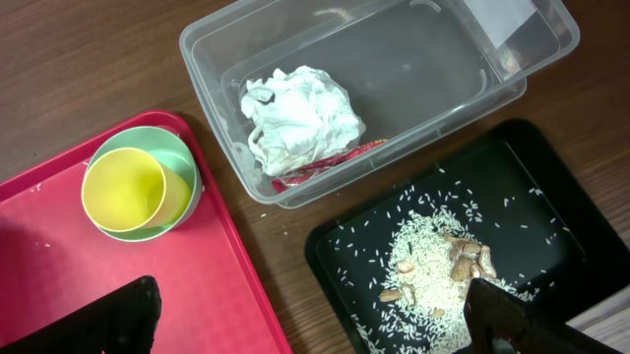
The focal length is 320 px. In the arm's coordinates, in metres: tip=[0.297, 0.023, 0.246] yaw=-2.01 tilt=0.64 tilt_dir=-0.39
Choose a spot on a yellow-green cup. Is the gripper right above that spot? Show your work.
Yellow-green cup: pixel (134, 192)
Where the gripper would land: (320, 257)
Gap right in the image ~ -0.194 m
Gap up in the image ~ 0.066 m
Image right, in the arm's axes = (cos(yaw), sin(yaw)) = (cos(-2.01), sin(-2.01)) = (-0.425, -0.905)
Image up, in the arm's axes = (-sin(yaw), cos(yaw)) = (0.905, -0.425)
Move = gap right * image right + gap up * image up = -0.194 * (-0.425, -0.905) + 0.066 * (0.905, -0.425) = (0.142, 0.148) m
Target = tip + move = (0.297, 0.023) + (0.142, 0.148) = (0.439, 0.171) m
Length of the move = sqrt(0.142**2 + 0.148**2) = 0.205 m
Lined up (within 0.02 m)? 0.205 >= 0.02, so no
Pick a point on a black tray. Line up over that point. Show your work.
Black tray: pixel (508, 163)
Where the gripper would land: (320, 257)
Gap right in the image ~ 0.208 m
Gap up in the image ~ 0.103 m
Image right, in the arm's axes = (cos(yaw), sin(yaw)) = (cos(-2.01), sin(-2.01)) = (-0.425, -0.905)
Image up, in the arm's axes = (-sin(yaw), cos(yaw)) = (0.905, -0.425)
Move = gap right * image right + gap up * image up = 0.208 * (-0.425, -0.905) + 0.103 * (0.905, -0.425) = (0.005, -0.232) m
Target = tip + move = (0.297, 0.023) + (0.005, -0.232) = (0.302, -0.209) m
Length of the move = sqrt(0.005**2 + (-0.232)**2) = 0.232 m
Already lined up (within 0.02 m)? 0.232 >= 0.02, so no
